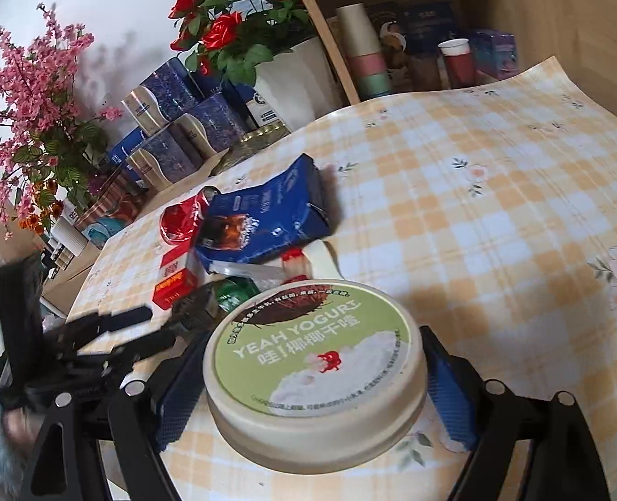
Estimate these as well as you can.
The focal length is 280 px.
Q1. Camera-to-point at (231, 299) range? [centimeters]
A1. approx. 21.1 centimeters

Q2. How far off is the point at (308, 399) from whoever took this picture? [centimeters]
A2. approx. 7.5 centimeters

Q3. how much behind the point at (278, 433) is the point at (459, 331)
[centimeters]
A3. approx. 9.6 centimeters

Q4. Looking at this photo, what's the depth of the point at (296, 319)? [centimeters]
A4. approx. 11.0 centimeters

